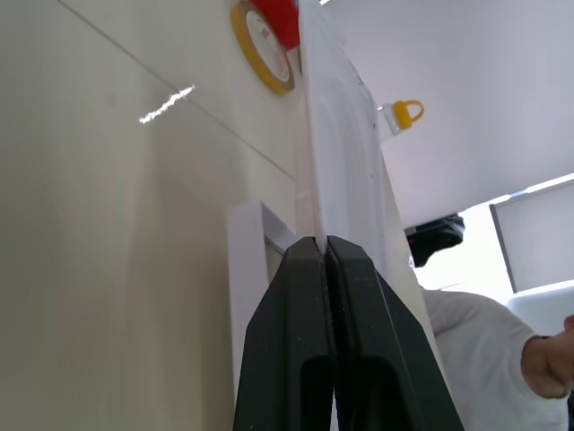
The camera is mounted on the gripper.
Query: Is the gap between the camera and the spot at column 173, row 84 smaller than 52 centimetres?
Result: Yep.
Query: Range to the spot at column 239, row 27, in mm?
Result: The camera is 346 millimetres from the spot at column 239, row 27.
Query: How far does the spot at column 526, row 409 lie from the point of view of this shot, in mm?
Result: Around 859 millimetres.
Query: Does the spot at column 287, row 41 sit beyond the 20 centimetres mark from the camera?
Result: Yep.
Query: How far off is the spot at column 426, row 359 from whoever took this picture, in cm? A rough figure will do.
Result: 6 centimetres from the camera.
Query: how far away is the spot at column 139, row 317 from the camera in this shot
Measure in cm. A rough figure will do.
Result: It's 15 centimetres away.
